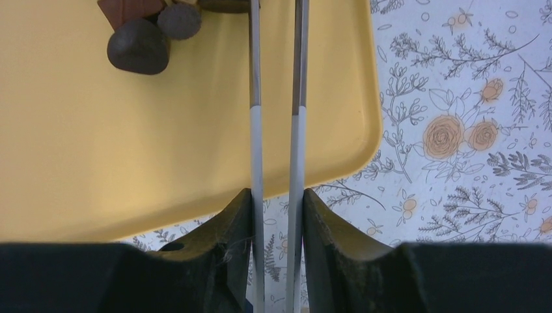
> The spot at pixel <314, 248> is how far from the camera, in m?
Approximately 0.093 meters.
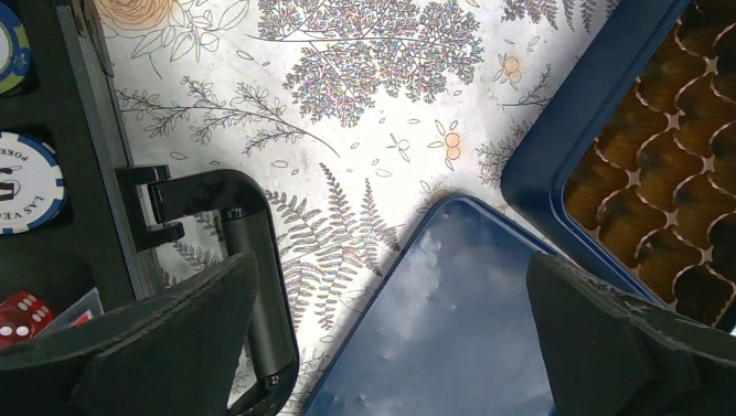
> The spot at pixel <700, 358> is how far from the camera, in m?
Approximately 0.063 meters.
